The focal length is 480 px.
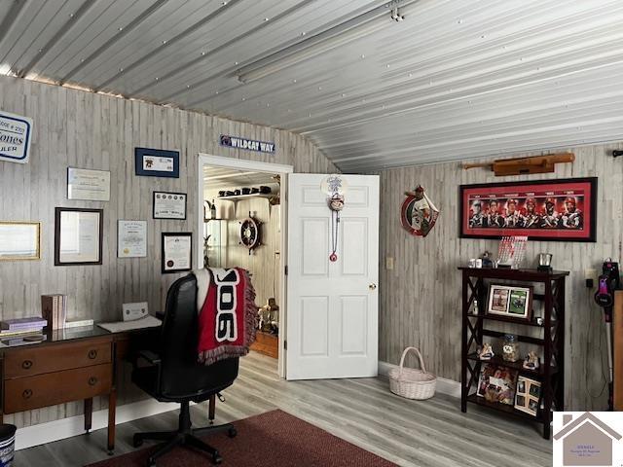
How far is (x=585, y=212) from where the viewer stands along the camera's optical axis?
3.61 meters

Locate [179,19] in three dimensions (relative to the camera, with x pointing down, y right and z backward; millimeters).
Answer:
(-1067, -659, -2389)

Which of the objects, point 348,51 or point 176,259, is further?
point 176,259

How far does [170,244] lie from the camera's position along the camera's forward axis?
4.02 m

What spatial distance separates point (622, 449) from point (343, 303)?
2914 millimetres

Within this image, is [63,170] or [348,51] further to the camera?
[63,170]

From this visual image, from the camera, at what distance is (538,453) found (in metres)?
3.20

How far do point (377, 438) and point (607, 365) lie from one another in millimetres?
1759

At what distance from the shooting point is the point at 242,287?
307cm

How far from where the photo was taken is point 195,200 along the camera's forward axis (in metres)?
4.19

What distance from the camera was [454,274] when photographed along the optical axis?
4457mm

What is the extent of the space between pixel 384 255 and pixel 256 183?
201 cm

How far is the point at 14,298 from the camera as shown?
3.24 m

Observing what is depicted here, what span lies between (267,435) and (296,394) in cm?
92

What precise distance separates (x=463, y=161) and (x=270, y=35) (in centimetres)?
247

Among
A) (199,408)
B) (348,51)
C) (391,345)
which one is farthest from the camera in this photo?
(391,345)

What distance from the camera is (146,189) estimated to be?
3.89 meters

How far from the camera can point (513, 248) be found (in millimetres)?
3920

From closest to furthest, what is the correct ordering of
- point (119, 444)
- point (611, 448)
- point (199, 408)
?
1. point (611, 448)
2. point (119, 444)
3. point (199, 408)

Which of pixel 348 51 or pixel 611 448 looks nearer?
pixel 611 448

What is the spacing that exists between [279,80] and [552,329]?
2.71 m

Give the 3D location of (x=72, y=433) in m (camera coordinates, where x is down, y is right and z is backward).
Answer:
(1.44, -1.72, -3.45)

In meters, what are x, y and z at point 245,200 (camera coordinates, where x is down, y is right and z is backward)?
(-0.45, -0.90, -6.54)
